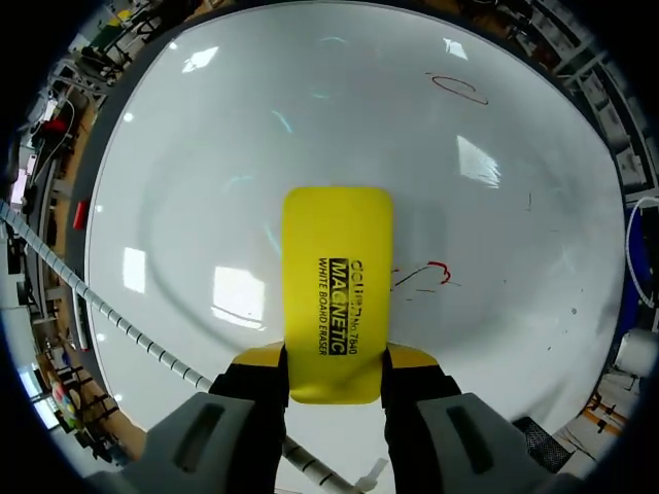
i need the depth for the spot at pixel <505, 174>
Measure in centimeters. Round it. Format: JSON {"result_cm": 12}
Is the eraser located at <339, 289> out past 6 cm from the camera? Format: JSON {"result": true}
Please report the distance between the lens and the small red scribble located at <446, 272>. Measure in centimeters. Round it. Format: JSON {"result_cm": 12}
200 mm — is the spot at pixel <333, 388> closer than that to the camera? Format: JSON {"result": true}
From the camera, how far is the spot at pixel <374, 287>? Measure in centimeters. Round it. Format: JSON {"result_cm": 9}
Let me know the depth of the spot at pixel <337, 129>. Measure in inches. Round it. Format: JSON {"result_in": 5}
